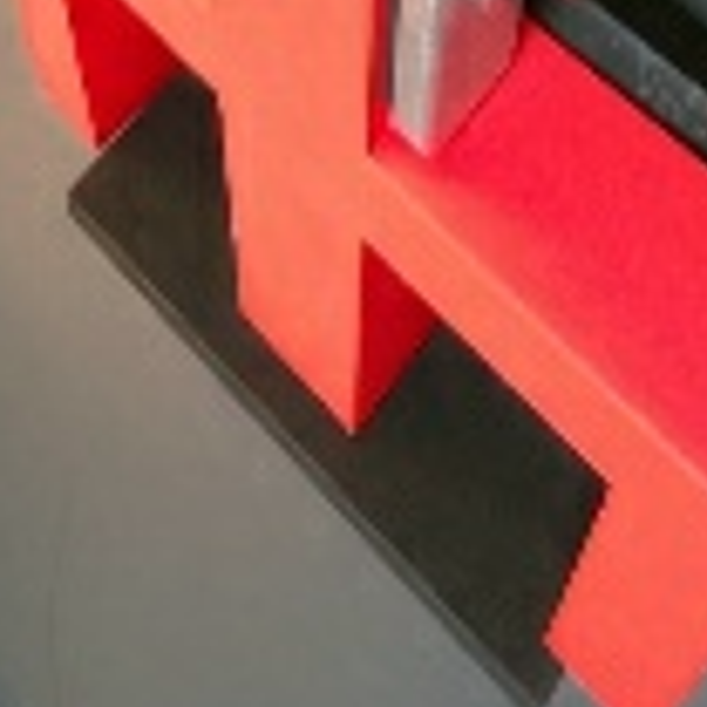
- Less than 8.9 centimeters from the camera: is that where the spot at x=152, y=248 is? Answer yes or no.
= no
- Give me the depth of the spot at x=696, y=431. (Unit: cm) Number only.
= 13.0
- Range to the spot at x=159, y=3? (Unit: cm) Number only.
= 16.3
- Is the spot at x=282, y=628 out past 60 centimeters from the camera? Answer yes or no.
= no
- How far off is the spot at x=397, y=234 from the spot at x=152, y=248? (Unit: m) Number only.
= 0.080
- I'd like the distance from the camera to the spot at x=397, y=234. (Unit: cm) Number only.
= 14.9
